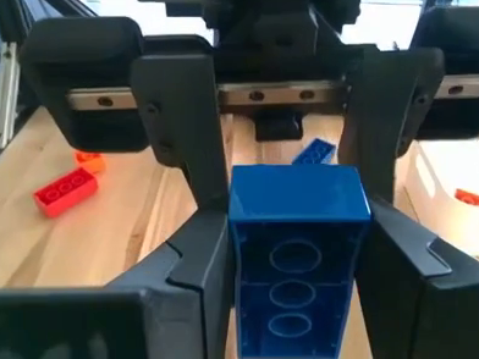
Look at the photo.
Input: Let me know the depth of the blue block seen at (298, 205). (Unit: centimetres) No need to be exact.
Output: 9 centimetres.
Input: i need the depth for the red block seen at (76, 186)
(Unit: centimetres) No need to be exact.
Output: 46 centimetres.
Input: I'm wondering whether the red block seen at (76, 186) is less wide than 8 centimetres. (yes/no)
Output: Yes.
Input: what is distance of the orange block seen at (94, 164) to the camera
(Unit: centimetres) No need to be exact.
Output: 50 centimetres.
